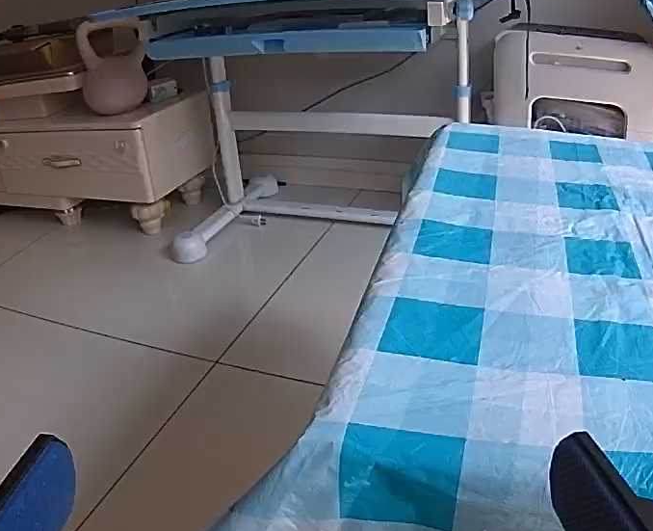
i need the depth for point <352, 305>
[m] Use a full sentence.
The distance between the lens and point <352, 305> is 1.161 m.

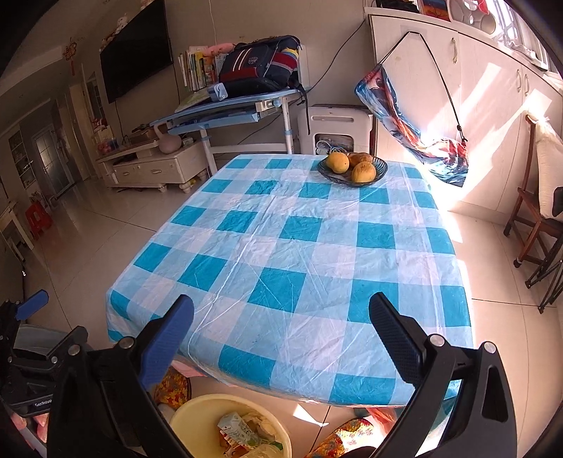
i need the depth for point <169, 180>
[m] Use a full sentence.
The distance between the lens and point <169, 180> is 1.385 m.

